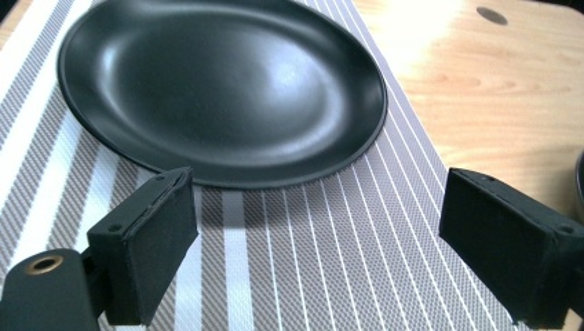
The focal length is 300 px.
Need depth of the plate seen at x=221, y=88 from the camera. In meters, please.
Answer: About 0.21 m
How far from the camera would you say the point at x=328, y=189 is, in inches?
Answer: About 7 in
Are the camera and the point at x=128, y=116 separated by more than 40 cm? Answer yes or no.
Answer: No
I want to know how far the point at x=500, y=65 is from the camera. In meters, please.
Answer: About 0.35 m
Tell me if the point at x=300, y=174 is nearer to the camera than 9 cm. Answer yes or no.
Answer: No
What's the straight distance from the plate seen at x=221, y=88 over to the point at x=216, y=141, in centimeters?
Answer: About 5 cm
